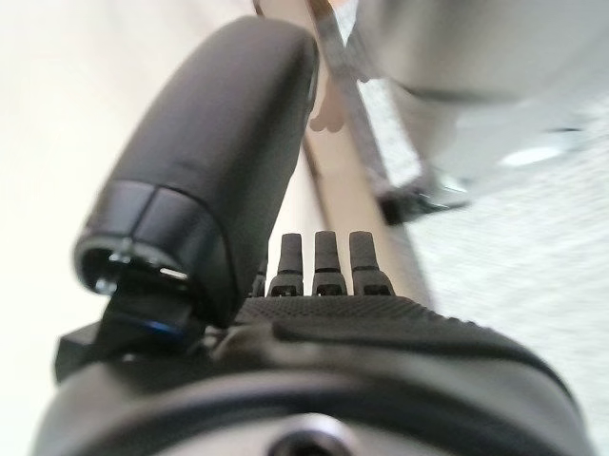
Please tell me the depth of pixel (405, 231) as seen from the camera. Report lengths in m.
Pixel (405, 231) sits about 0.569 meters away.

Give me the depth of pixel (383, 177). Report lengths in m.
Pixel (383, 177) sits about 0.587 meters away.

Where along the depth axis is pixel (179, 47), counting from the camera? Report lengths in m.
That's 0.388 meters.

what depth is pixel (402, 218) at
Report lengths in m.
Depth: 0.572 meters.

how far away is pixel (396, 144) from the camera in this shot
Report lengths in m.
0.577 meters from the camera.

